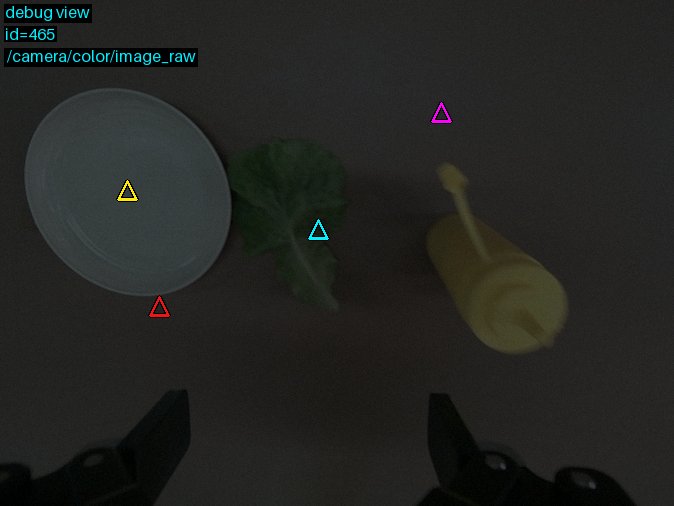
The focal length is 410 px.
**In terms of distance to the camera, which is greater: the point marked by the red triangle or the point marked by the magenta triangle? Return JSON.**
{"value": "point marked by the red triangle"}

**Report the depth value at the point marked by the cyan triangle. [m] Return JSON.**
{"value_m": 0.410}

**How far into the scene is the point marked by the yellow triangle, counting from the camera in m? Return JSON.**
{"value_m": 0.405}

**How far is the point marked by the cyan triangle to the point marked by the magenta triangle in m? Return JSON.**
{"value_m": 0.162}

